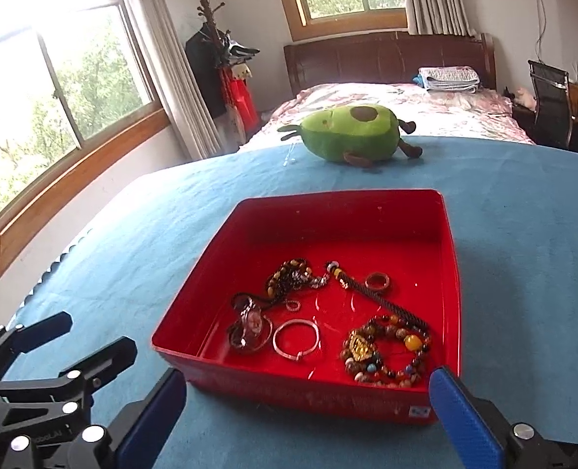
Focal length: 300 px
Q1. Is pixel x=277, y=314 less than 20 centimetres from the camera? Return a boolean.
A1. False

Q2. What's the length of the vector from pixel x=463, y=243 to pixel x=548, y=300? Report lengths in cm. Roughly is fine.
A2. Roughly 12 centimetres.

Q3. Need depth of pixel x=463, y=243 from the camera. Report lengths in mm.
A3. Roughly 317 millimetres.

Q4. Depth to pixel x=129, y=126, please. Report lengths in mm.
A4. Roughly 1655 millimetres.

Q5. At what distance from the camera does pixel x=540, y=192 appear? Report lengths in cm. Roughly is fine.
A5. Roughly 35 centimetres.

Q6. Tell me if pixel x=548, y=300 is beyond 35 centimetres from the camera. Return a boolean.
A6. False

